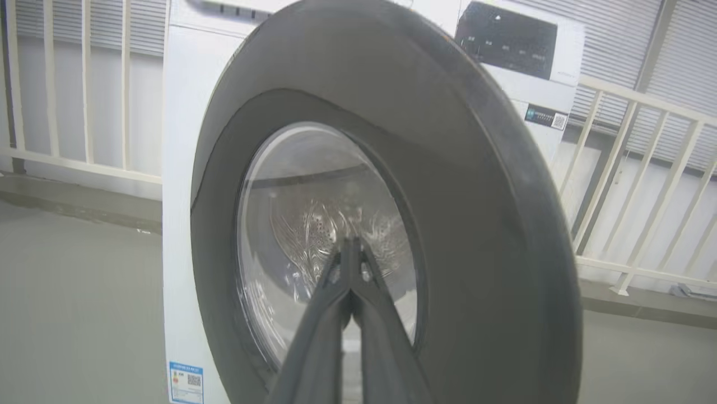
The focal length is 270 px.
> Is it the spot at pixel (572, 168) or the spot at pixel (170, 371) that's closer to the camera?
spot at pixel (170, 371)
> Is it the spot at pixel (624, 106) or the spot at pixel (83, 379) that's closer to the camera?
spot at pixel (83, 379)
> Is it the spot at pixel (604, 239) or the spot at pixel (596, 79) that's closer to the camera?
spot at pixel (596, 79)
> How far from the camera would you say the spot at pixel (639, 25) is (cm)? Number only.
114.7
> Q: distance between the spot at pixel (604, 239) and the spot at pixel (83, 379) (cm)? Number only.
214.9
